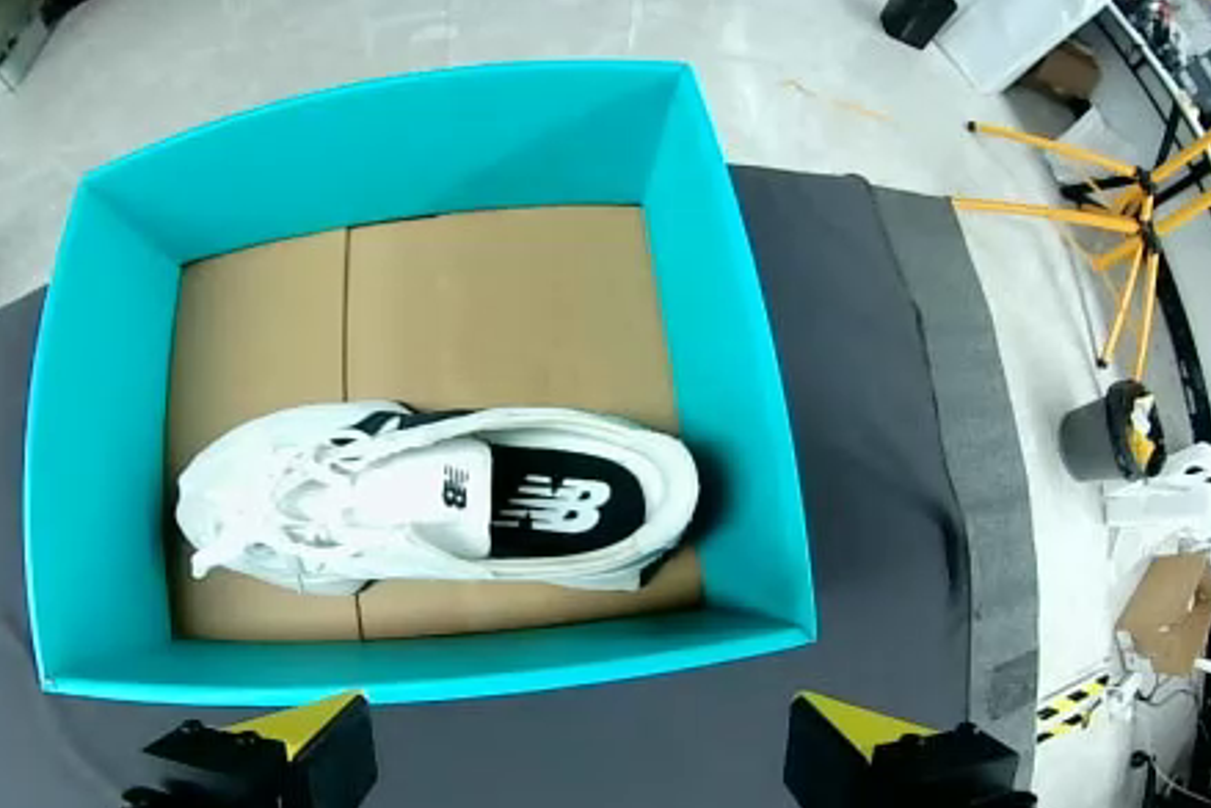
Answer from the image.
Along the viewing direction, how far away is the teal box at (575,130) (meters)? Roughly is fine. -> 0.29 meters
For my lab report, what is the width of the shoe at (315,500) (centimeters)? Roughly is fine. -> 7 centimeters
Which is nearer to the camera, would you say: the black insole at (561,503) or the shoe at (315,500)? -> the shoe
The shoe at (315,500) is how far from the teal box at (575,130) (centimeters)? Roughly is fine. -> 25 centimeters
